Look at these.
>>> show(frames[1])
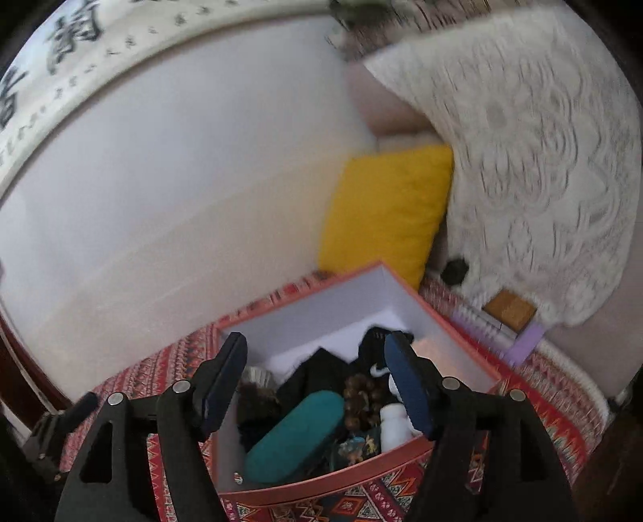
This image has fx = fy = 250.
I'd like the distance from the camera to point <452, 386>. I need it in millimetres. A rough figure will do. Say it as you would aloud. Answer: Seventy-four millimetres
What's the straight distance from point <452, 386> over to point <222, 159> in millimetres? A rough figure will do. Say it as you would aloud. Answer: Seven hundred thirty-six millimetres
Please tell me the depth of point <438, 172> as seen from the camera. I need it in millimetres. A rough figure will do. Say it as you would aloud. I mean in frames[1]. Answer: Four hundred sixty millimetres
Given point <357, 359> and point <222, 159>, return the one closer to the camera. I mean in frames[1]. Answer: Point <357, 359>
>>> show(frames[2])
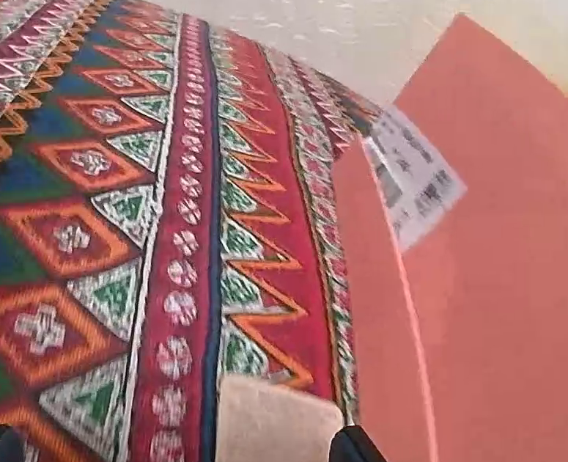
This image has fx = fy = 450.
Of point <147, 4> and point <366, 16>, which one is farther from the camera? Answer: Point <366, 16>
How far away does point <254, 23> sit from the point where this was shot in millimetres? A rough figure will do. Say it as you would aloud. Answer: Four hundred ninety millimetres
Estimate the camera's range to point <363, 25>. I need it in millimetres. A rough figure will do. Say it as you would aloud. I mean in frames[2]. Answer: Five hundred twelve millimetres
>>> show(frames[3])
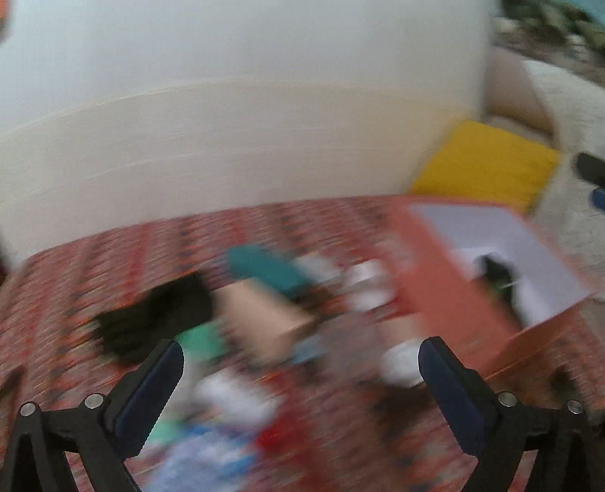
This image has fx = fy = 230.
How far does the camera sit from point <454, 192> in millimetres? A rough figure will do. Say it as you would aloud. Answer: Five hundred twenty-one millimetres
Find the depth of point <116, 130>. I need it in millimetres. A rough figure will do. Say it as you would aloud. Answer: Three hundred six millimetres
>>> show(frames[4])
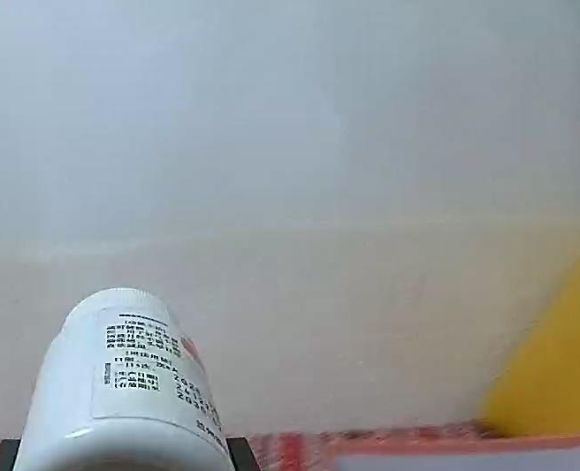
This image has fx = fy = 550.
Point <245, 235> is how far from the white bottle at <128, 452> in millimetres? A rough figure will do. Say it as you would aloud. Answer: Seven hundred ninety-four millimetres
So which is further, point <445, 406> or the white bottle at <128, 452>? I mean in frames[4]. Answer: Point <445, 406>
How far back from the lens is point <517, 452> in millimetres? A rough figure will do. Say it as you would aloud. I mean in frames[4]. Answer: Five hundred fifty-six millimetres
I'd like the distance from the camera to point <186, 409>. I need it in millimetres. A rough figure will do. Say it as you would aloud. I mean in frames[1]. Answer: Sixty-seven millimetres
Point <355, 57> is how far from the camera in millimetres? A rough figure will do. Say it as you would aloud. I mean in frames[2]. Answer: Five hundred thirty-eight millimetres
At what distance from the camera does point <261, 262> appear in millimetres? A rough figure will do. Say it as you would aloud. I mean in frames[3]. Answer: Three hundred thirty-nine millimetres
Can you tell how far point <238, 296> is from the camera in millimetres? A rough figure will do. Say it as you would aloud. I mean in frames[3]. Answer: Two hundred eighty millimetres
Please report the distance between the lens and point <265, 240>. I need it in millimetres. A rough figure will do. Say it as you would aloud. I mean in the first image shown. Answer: Seven hundred fifty millimetres
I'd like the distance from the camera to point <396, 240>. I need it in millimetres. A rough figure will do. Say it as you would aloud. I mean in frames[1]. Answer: Five hundred thirty millimetres
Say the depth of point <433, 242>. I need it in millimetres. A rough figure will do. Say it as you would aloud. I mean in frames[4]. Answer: Eight hundred ninety millimetres
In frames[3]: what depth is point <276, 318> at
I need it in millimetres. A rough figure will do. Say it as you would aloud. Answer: Two hundred fifty-seven millimetres
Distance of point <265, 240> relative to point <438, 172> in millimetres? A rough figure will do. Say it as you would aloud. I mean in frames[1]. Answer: Five hundred twenty-six millimetres
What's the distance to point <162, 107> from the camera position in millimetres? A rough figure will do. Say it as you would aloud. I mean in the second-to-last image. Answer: Three hundred eighteen millimetres
